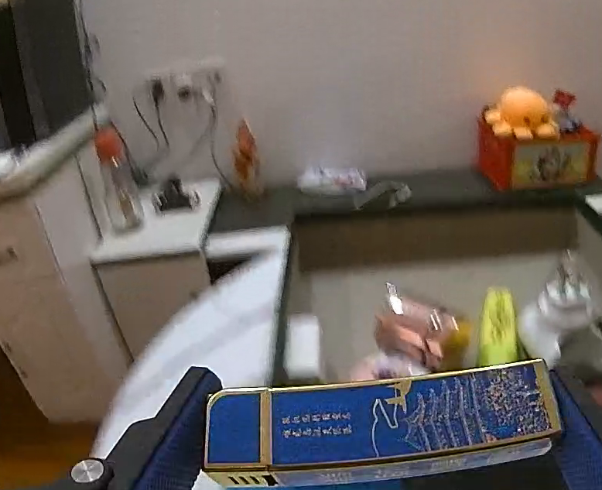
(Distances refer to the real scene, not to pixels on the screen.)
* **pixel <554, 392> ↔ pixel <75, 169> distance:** 117.3 cm
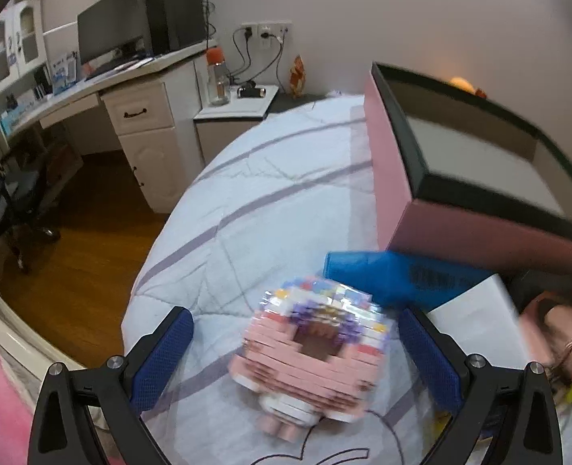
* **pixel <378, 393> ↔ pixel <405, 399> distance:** 1.3 cm
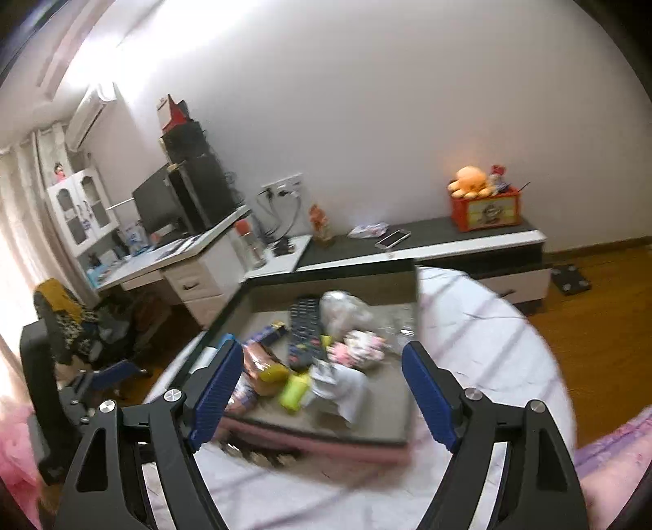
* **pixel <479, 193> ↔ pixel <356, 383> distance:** 102.5 cm
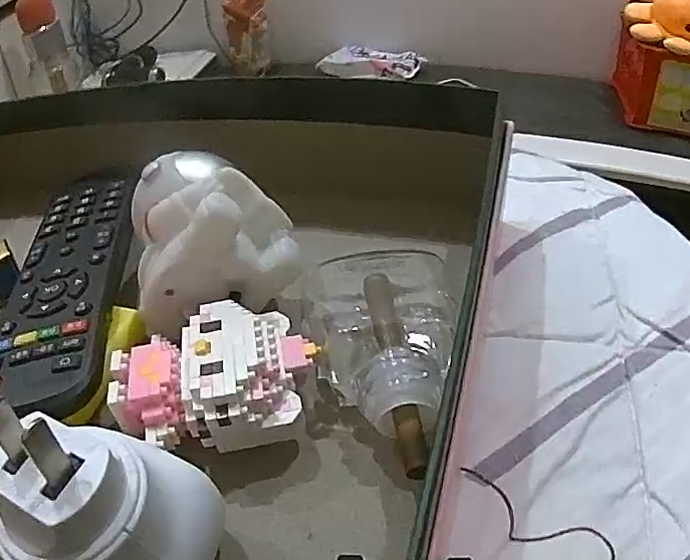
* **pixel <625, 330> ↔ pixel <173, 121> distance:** 19.5 cm
